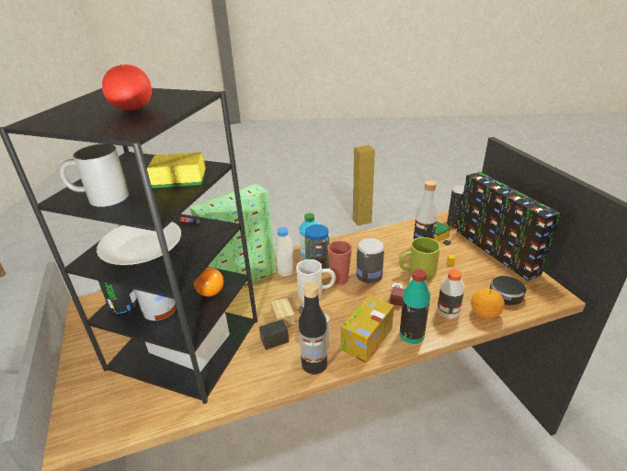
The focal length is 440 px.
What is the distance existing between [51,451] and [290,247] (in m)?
0.71

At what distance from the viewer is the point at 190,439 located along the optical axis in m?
1.52

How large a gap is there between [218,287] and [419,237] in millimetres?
605

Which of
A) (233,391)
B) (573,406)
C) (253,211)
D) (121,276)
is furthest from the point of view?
(573,406)

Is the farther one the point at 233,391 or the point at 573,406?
the point at 573,406

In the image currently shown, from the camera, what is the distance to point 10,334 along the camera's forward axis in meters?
1.32

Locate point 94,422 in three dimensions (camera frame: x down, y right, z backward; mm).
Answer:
(390, -457, -904)

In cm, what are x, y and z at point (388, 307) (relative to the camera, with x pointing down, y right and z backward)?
(17.1, 17.7, -105.5)

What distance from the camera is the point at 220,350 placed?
3.437 ft

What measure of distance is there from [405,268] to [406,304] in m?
0.27

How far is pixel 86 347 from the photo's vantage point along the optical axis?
1.08m

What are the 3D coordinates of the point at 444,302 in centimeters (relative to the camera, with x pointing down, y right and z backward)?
(16.5, 32.3, -111.1)

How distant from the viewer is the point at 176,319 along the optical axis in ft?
3.06

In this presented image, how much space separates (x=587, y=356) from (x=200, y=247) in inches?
44.51

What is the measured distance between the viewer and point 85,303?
3.988ft

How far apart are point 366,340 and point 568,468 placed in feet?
3.11

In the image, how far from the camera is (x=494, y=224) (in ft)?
4.25

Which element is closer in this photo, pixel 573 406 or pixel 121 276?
pixel 121 276

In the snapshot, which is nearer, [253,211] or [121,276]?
[121,276]

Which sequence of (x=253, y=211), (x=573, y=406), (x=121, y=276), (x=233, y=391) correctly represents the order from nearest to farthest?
(x=121, y=276) → (x=233, y=391) → (x=253, y=211) → (x=573, y=406)

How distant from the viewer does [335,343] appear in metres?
1.07

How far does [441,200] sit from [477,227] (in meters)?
1.53

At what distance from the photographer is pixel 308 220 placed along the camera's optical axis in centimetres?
130.0
